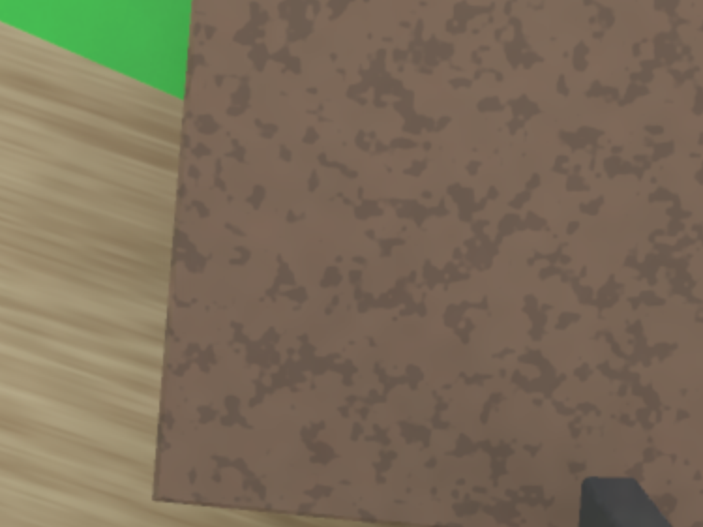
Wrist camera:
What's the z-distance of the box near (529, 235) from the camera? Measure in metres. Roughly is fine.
0.13 metres
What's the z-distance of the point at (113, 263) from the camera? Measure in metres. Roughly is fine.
0.18 metres
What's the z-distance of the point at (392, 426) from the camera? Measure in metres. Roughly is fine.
0.13 metres
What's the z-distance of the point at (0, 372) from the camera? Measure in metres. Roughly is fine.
0.19 metres
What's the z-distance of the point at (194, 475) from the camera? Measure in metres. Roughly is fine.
0.13 metres
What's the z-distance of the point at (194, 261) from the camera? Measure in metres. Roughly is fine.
0.13 metres
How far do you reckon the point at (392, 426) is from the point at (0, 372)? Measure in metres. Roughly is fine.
0.08 metres
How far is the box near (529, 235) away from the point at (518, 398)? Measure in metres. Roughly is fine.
0.02 metres
